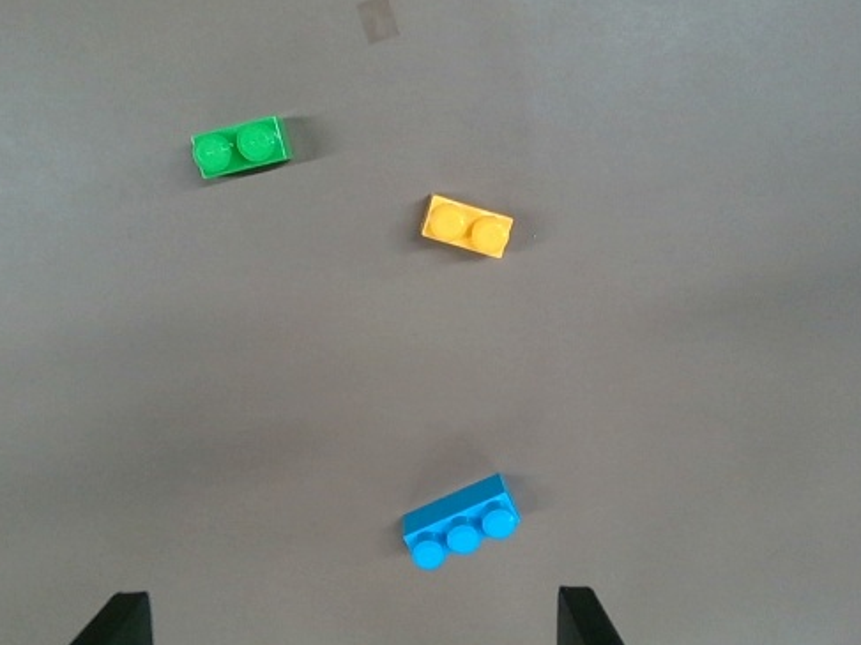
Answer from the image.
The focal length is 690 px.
Question: If every pixel's y were replaced by height minus y, which side would the green two-stud brick located at (248, 145) land on, right or left?
(A) left (B) right
Answer: (A) left

Question: Suppose a calibration error shifted a marker from the green two-stud brick located at (248, 145) to the yellow block located at (460, 225). In which direction is the shift, left or right?
(A) right (B) left
Answer: (A) right

Question: If the camera were rotated 180 degrees about its viewing axis, would the yellow block located at (460, 225) appear to the right of the gripper?
(A) yes (B) no
Answer: (B) no

